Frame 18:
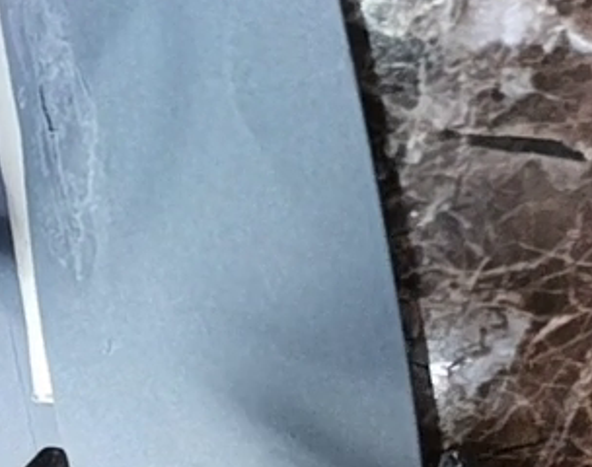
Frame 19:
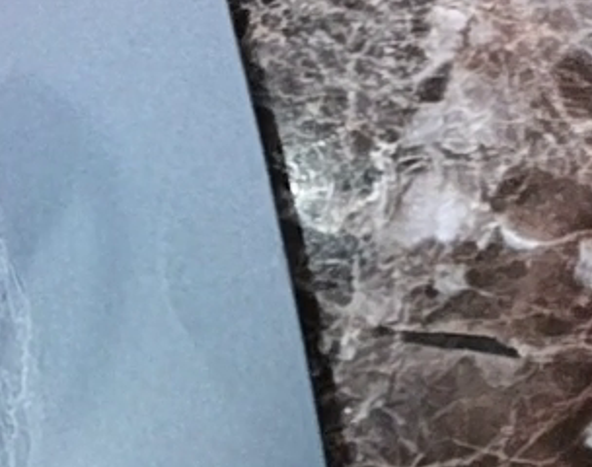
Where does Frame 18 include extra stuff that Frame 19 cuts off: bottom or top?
bottom
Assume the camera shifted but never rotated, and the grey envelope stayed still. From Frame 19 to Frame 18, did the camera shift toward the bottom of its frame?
yes
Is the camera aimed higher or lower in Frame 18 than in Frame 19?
lower
